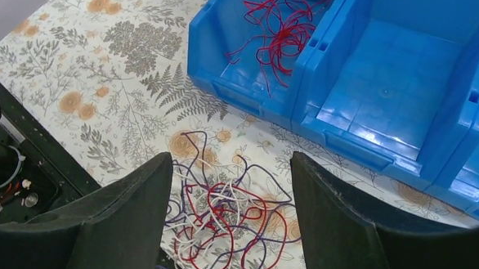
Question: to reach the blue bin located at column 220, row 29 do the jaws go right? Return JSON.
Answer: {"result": false}

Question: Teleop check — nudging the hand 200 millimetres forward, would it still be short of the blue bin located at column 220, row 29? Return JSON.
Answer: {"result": true}

